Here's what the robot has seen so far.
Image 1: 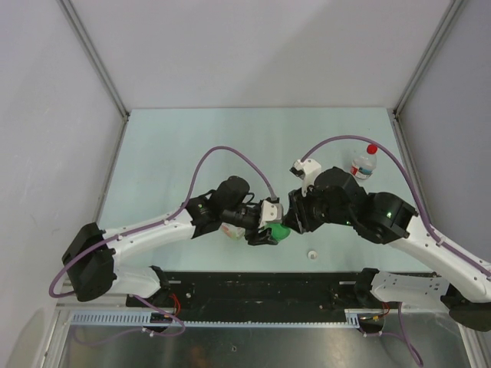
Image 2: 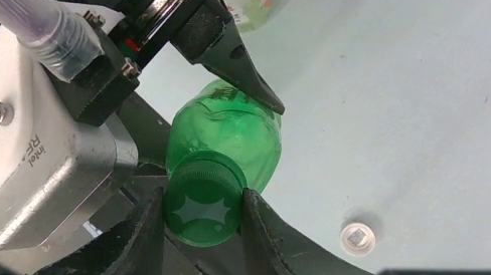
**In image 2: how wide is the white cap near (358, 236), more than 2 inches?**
No

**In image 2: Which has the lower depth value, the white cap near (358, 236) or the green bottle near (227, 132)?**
It's the green bottle.

